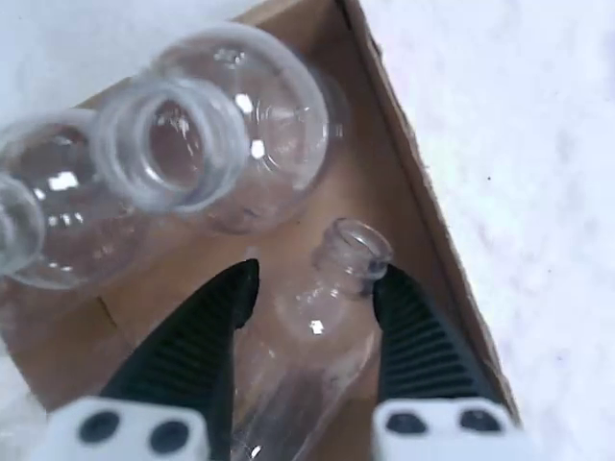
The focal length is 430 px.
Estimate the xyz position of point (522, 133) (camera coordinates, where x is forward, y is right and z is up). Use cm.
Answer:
(16.3, 7.7, 3.7)

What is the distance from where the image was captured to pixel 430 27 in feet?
0.530

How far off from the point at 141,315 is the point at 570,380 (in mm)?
186

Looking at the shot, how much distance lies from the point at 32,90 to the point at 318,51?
0.121m

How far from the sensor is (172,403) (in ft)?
0.273

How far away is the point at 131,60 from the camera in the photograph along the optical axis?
0.563 feet

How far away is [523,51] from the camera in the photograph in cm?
15.9

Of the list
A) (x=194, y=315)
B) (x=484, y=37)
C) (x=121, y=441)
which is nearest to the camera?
(x=121, y=441)

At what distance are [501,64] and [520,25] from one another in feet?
0.048

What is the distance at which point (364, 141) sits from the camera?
0.562 ft

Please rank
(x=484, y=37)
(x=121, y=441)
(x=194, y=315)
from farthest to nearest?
(x=484, y=37) → (x=194, y=315) → (x=121, y=441)

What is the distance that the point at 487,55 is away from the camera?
16.1cm

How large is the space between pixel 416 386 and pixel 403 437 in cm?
1.6

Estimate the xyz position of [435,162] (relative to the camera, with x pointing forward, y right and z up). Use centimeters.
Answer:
(16.9, 4.7, 2.7)

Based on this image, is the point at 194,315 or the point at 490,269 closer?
the point at 194,315

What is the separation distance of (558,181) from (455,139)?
0.040 m

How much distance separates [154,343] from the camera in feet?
0.316

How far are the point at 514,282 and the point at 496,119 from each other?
0.063m

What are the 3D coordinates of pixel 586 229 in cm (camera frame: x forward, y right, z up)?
(16.3, 10.1, 0.1)

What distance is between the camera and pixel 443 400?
0.275ft

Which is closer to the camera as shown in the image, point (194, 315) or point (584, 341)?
point (194, 315)

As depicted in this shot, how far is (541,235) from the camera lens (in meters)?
0.166
